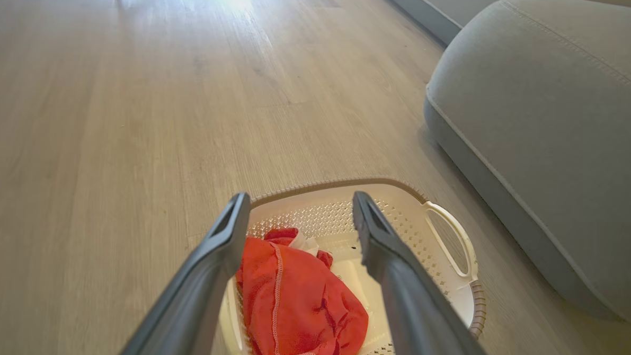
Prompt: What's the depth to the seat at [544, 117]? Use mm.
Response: 394 mm

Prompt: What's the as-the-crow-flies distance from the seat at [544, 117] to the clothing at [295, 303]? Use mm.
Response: 461 mm

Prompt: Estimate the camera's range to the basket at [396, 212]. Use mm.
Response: 417 mm

